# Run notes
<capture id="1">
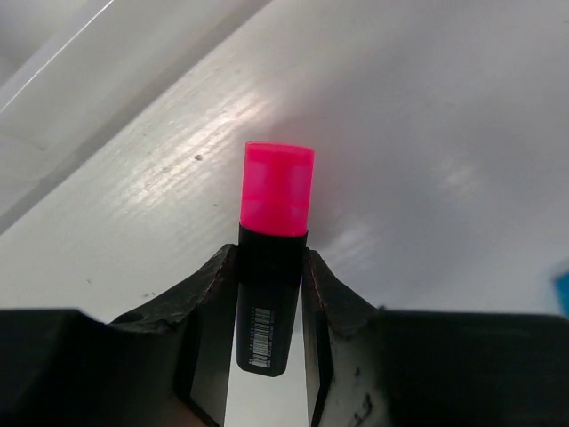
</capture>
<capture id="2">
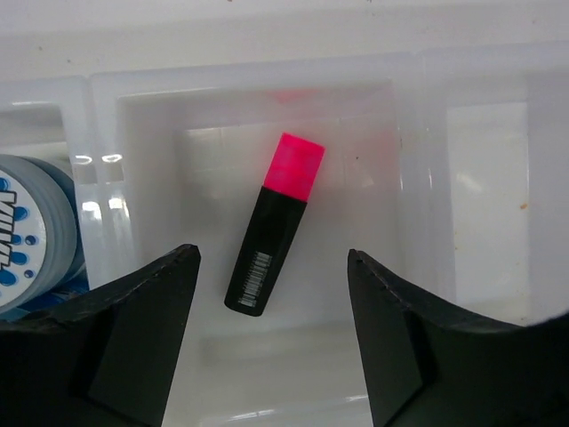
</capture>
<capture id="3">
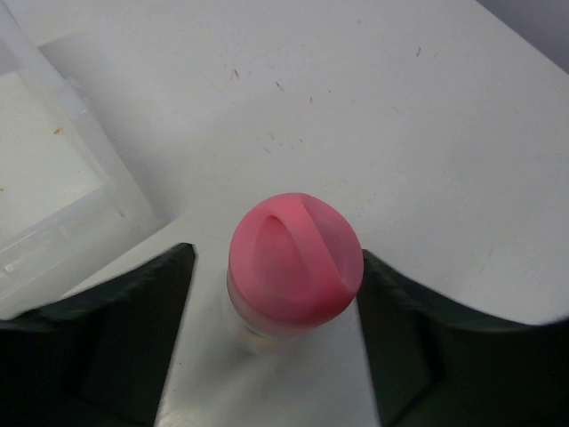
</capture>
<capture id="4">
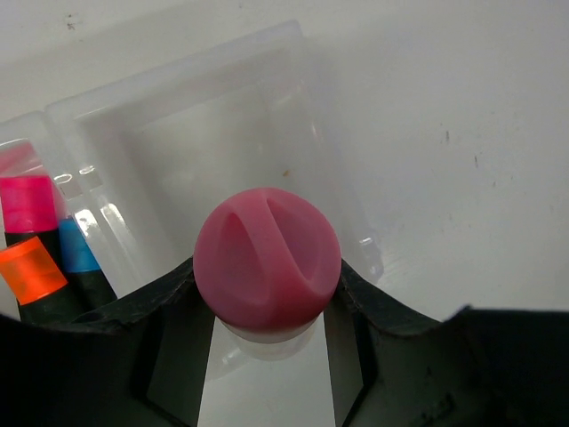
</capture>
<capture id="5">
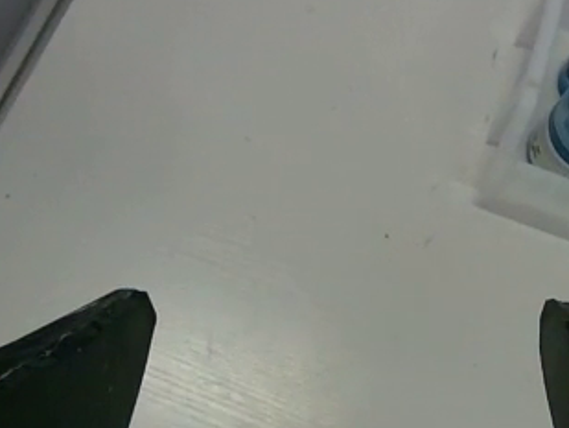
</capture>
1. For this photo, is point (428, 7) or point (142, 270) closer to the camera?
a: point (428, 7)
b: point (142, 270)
b
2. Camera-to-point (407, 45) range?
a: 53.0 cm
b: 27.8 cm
a
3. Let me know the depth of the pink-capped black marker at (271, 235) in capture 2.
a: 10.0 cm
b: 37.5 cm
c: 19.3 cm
c
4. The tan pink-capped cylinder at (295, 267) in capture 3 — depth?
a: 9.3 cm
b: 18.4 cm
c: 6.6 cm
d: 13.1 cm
a
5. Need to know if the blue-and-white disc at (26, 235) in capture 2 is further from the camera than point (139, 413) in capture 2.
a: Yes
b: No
a
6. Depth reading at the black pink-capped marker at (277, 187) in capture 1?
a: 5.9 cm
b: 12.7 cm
b
